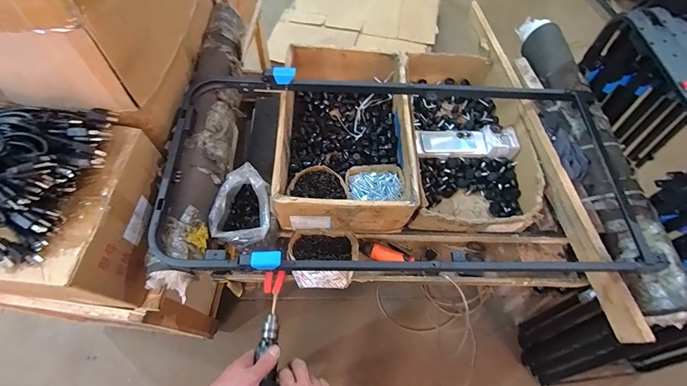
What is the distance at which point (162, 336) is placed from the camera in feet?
4.44

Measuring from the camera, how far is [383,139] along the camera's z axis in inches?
39.45

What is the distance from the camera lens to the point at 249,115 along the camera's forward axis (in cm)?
114.9

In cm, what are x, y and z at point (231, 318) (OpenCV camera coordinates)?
(-48.4, 54.4, 141.6)

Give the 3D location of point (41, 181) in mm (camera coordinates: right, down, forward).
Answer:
(-529, -20, 575)

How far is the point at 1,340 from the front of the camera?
133.1cm

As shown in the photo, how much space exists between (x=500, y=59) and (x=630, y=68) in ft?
1.32

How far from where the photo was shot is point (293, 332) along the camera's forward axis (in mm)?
1415

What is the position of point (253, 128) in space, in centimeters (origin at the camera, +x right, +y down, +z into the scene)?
(-30.5, -21.9, 111.5)

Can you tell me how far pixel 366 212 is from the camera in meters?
0.79

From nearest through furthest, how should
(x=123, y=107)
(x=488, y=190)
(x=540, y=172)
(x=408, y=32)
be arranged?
1. (x=123, y=107)
2. (x=540, y=172)
3. (x=488, y=190)
4. (x=408, y=32)

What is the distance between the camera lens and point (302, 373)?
1.830ft

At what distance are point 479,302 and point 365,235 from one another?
0.88 metres

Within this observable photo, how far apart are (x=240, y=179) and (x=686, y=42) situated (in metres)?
1.12

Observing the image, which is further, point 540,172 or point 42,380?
point 42,380

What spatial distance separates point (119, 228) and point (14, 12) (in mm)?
395

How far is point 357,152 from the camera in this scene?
100.7cm

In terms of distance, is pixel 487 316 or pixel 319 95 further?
pixel 487 316

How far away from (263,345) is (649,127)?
1.57 metres

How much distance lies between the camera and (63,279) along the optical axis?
57.2 cm

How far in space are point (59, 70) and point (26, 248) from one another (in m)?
0.33

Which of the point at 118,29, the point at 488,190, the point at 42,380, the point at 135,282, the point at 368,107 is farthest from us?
the point at 42,380

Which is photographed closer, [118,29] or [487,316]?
[118,29]
